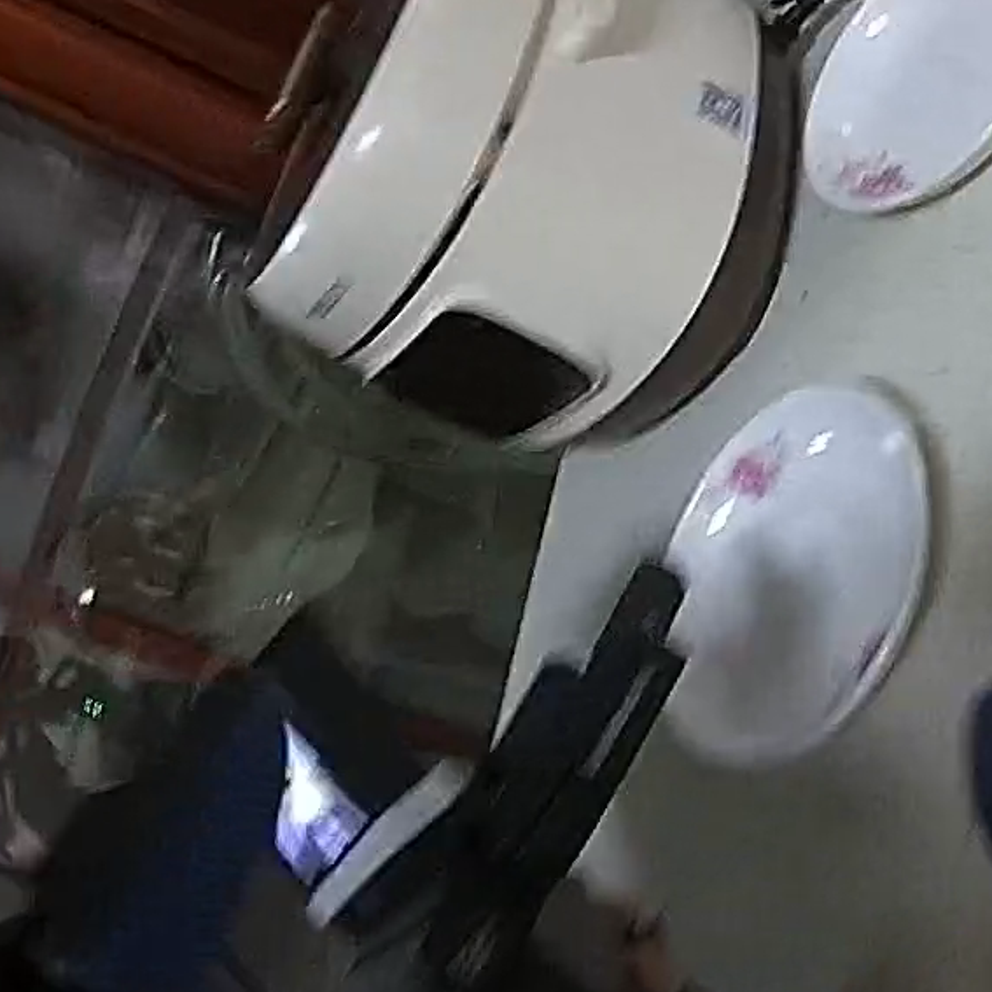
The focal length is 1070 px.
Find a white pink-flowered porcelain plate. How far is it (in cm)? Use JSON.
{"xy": [803, 530], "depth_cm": 41.9}
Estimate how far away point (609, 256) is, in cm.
45.6
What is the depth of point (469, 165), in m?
0.426
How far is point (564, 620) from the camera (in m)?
0.566
